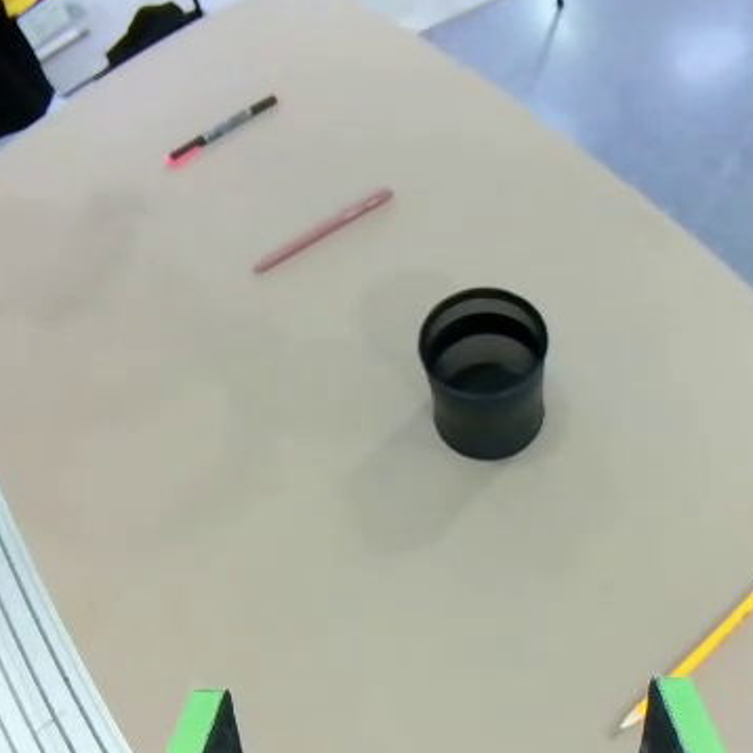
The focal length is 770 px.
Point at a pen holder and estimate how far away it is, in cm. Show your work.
Pixel: (482, 339)
Opposite edges: (483, 289), (483, 459)
Size in the image = 459 − 289 = 170 px
True size ≈ 12.0 cm
Depth = focal length × true size / size in the image = 770 × 12.0 / 170 = 54.4 cm
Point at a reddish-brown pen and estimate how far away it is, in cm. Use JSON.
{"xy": [375, 198], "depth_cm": 65.6}
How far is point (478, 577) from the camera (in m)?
0.52
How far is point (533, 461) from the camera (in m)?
0.55
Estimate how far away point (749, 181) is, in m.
1.79
